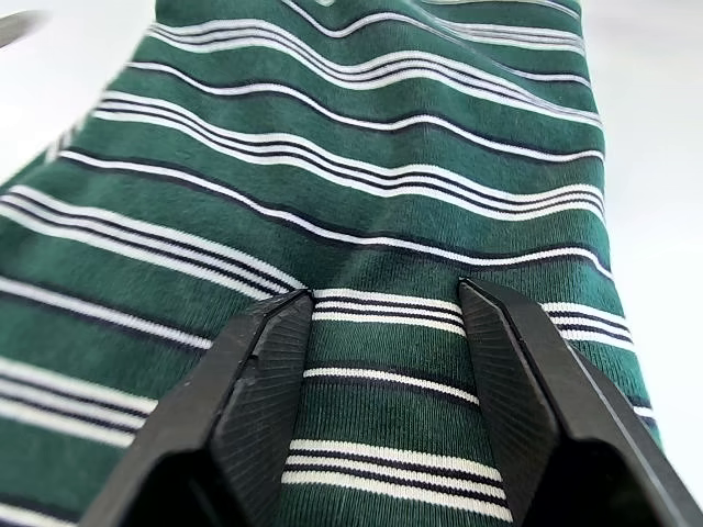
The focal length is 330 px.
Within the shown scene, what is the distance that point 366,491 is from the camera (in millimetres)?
75

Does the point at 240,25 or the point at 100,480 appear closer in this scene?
the point at 100,480

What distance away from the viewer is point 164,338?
85mm

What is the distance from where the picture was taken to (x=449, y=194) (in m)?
0.107

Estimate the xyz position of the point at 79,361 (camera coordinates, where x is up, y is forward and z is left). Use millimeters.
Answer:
(-19, 80, 68)

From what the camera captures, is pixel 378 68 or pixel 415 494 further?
pixel 378 68

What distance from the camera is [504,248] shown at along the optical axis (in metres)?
0.104

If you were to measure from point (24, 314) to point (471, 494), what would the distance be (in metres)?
0.119

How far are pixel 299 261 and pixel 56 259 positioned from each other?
66 mm

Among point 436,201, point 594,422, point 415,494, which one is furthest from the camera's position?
point 436,201

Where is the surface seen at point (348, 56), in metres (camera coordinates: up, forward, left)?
(0.091, 0.134, 0.005)

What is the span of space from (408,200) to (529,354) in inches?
2.38

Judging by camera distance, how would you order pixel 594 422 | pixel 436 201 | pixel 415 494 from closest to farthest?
pixel 594 422 → pixel 415 494 → pixel 436 201

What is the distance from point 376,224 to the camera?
107 millimetres

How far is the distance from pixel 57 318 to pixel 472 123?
13.9 centimetres

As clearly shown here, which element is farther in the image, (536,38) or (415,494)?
(536,38)

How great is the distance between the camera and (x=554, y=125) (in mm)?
121

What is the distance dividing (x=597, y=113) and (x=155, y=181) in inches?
6.17

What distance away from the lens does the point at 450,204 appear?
0.346 feet

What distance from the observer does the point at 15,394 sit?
7.8cm

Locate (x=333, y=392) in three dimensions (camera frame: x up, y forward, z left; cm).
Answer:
(-2.9, 8.6, 0.7)

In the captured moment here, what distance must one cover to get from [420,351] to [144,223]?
87 millimetres

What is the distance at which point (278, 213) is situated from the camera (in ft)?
0.340
